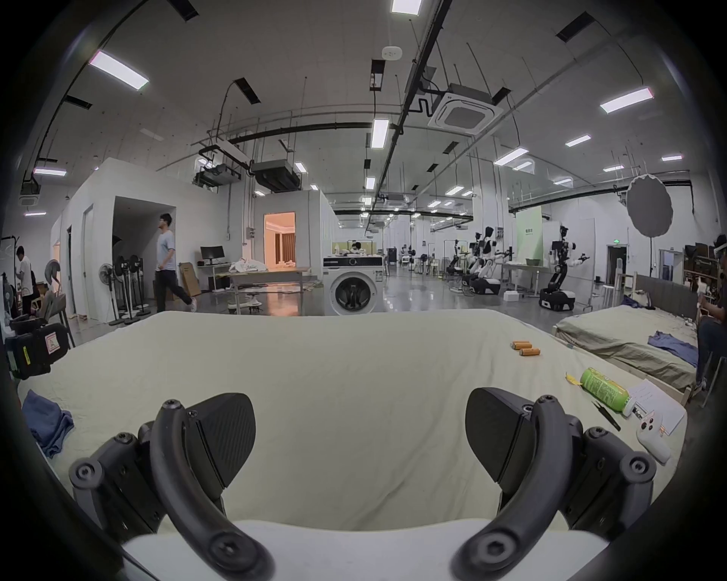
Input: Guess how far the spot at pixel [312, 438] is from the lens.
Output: 0.29m.
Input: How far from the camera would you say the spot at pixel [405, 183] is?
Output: 8.71m.
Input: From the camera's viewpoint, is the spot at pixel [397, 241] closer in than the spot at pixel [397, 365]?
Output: No.
